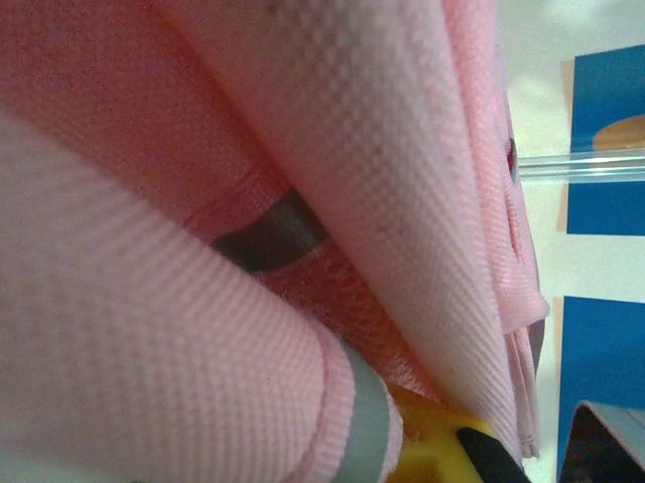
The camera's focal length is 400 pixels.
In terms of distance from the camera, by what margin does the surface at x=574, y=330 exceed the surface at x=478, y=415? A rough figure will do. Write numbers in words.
fifty-eight centimetres
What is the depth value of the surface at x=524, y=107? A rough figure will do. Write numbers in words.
fifty-nine centimetres
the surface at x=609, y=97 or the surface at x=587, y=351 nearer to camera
the surface at x=609, y=97
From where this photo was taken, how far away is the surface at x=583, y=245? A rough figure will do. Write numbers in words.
sixty-seven centimetres
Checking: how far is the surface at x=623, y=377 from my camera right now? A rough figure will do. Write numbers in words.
sixty centimetres
